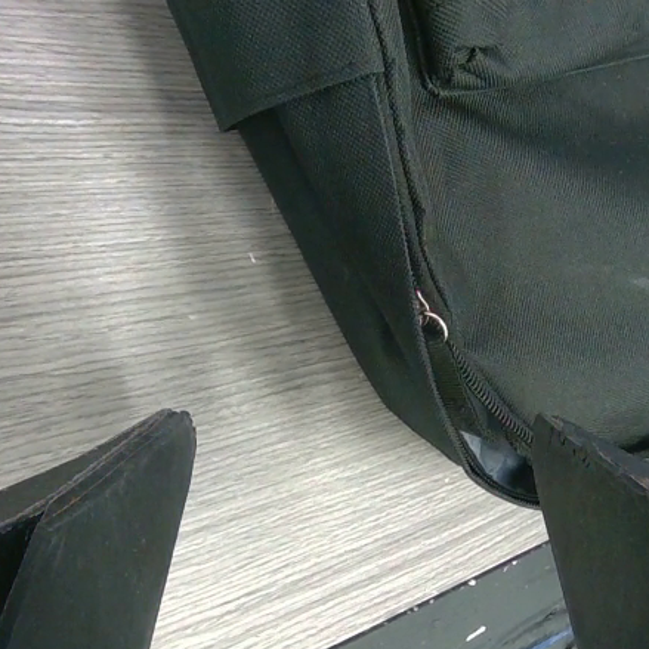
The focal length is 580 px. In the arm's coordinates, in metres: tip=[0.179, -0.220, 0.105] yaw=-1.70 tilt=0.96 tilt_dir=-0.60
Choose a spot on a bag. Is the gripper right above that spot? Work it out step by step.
Bag: pixel (559, 207)
Going straight down, the gripper lands at: (237, 394)
Gap right in the picture ≈ 0.082 m
Gap up in the picture ≈ 0.066 m
Picture right, in the arm's axes = (cos(yaw), sin(yaw)) = (cos(-1.70), sin(-1.70)) = (-0.129, -0.992)
Picture up, in the arm's axes = (-sin(yaw), cos(yaw)) = (0.992, -0.129)
Move = gap right × picture right + gap up × picture up = 0.082 × (-0.129, -0.992) + 0.066 × (0.992, -0.129) = (0.055, -0.090) m
New position = tip + move = (0.179, -0.220) + (0.055, -0.090) = (0.234, -0.310) m
Length of the move = √(0.055² + (-0.090)²) = 0.105 m
Lined up (within 0.02 m)? 0.105 ≥ 0.02, so no
